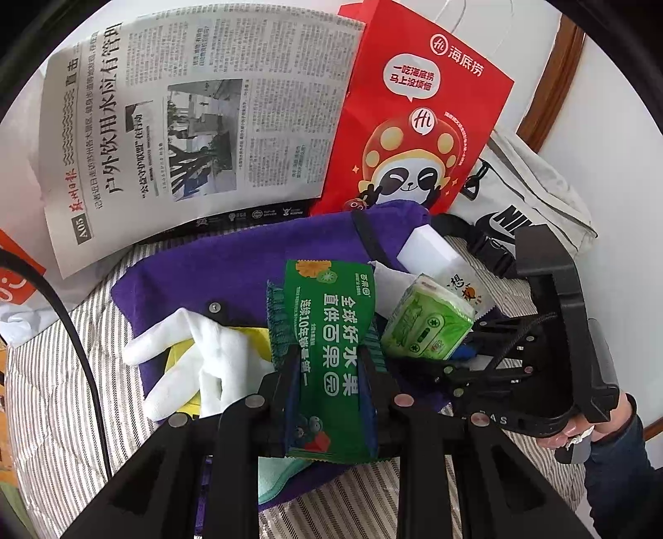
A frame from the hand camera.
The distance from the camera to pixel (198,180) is 7.3 in.
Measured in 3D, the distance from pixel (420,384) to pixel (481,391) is 2.7 in.
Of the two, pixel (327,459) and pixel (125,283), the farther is pixel (125,283).
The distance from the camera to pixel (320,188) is 10.2 in.
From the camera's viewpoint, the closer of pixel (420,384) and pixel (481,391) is pixel (481,391).
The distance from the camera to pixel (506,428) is 4.1 in.
